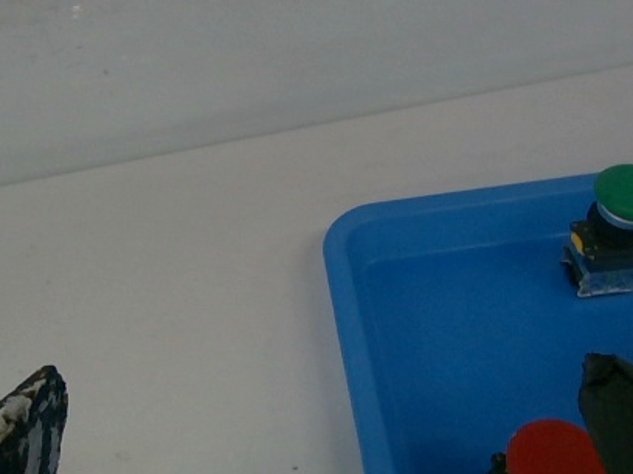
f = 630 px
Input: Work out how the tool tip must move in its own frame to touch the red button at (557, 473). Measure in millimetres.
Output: 95 mm right, 115 mm down, 76 mm forward
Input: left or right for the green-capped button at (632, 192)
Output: right
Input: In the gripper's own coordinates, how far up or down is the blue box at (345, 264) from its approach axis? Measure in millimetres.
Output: 120 mm down
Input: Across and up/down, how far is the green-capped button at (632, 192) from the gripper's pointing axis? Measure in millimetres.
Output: 172 mm right, 65 mm down
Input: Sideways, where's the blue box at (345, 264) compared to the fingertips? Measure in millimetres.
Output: 34 mm right
